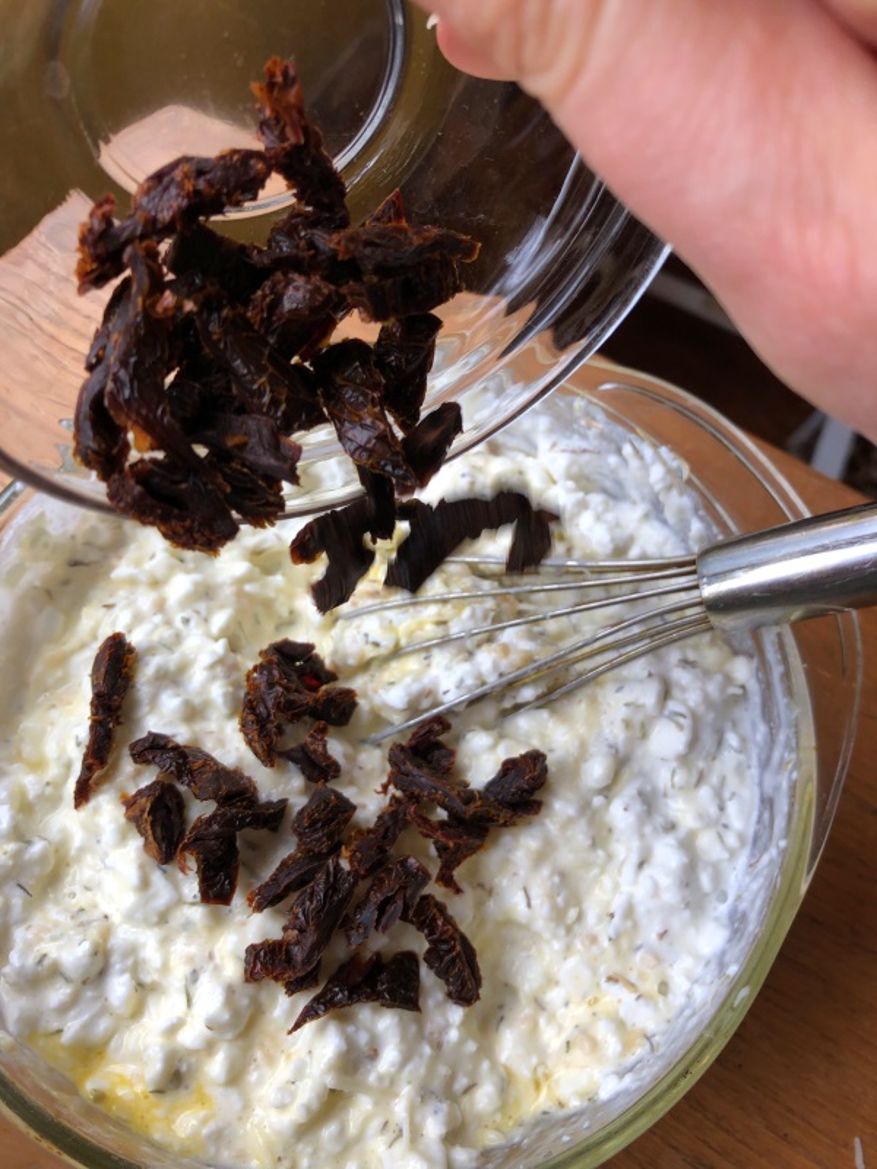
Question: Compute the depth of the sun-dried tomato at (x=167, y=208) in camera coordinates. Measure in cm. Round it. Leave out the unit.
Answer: 30

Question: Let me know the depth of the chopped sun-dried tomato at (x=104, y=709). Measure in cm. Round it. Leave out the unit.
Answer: 38

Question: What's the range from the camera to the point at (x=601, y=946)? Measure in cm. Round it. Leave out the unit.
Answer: 39

